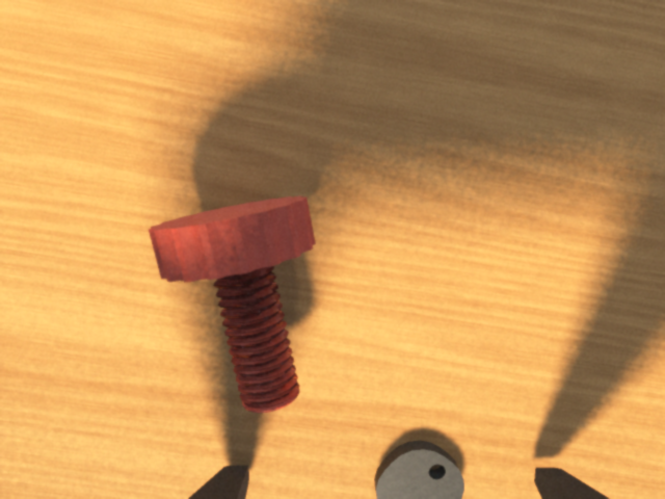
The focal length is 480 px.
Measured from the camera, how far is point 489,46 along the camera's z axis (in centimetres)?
9.9

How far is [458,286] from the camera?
0.11 metres

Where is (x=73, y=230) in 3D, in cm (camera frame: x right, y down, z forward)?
(-5.5, -0.4, 10.3)

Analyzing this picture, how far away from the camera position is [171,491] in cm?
11.6

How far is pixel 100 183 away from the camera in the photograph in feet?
0.33

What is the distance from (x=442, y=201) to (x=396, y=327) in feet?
0.10

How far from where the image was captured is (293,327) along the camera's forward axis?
0.357 feet

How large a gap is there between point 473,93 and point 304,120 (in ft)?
0.12

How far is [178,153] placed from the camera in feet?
0.33

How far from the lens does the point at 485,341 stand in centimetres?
11.1

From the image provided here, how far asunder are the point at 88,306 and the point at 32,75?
48 millimetres

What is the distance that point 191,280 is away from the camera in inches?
3.06

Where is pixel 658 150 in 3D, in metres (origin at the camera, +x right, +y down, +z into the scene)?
(0.070, -0.021, 0.104)
